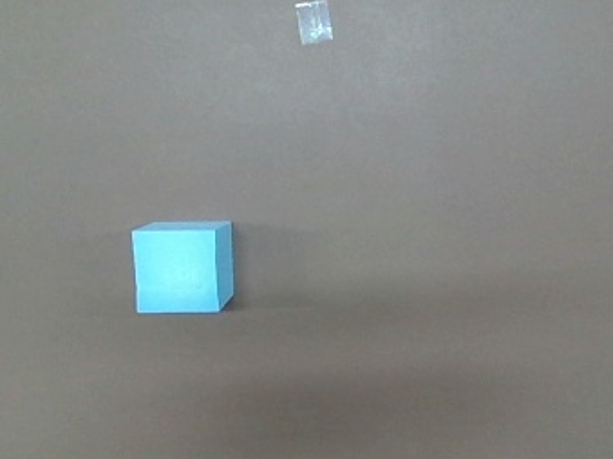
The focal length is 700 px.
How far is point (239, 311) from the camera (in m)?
0.567
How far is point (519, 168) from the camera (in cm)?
54.0
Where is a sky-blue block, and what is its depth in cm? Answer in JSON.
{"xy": [181, 255], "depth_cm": 49.6}
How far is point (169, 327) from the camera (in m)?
0.570
